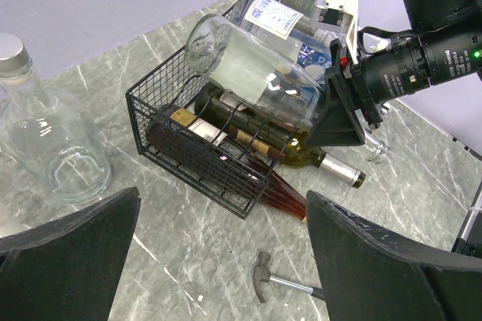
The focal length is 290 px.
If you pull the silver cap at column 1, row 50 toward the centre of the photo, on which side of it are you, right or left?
right
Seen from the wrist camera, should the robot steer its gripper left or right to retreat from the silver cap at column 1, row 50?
right
